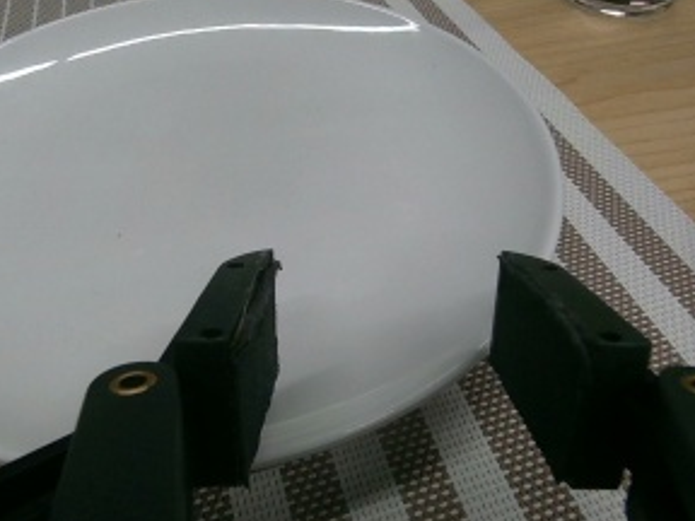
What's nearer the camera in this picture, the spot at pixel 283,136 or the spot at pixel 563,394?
the spot at pixel 563,394
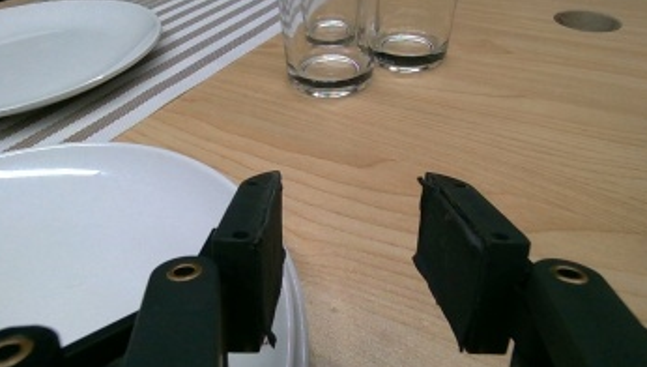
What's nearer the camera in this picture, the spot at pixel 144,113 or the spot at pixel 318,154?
the spot at pixel 318,154
